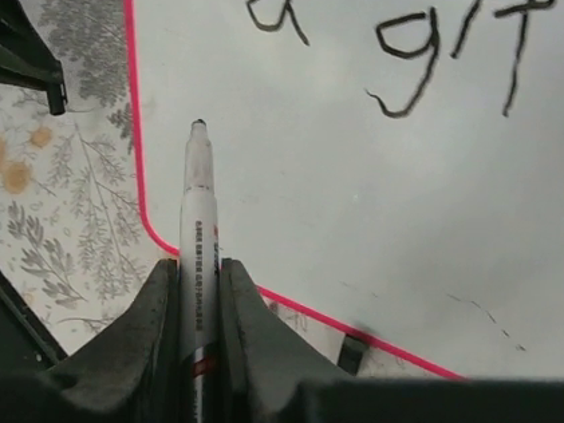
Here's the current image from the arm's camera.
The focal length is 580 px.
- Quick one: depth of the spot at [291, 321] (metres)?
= 0.373
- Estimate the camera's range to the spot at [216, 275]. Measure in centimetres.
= 12.9
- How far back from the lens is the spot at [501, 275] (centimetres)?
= 27.8
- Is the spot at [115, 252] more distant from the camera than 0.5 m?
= No.
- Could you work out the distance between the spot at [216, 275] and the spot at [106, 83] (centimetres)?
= 36.7
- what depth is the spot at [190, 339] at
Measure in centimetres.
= 11.3
